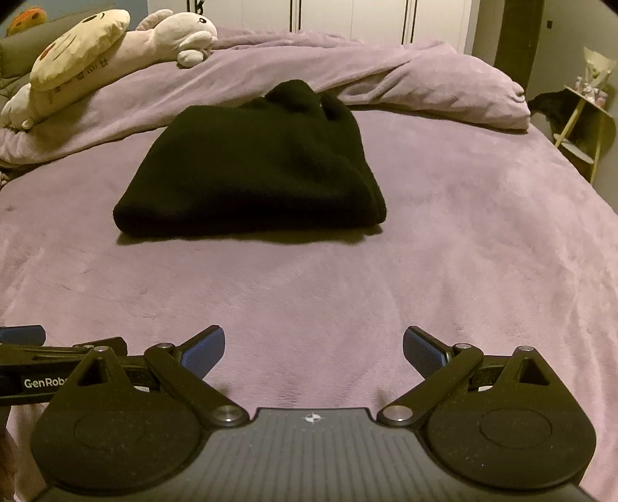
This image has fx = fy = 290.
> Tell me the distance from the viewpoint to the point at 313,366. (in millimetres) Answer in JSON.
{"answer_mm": 190}
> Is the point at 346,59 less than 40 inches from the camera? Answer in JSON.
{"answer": true}
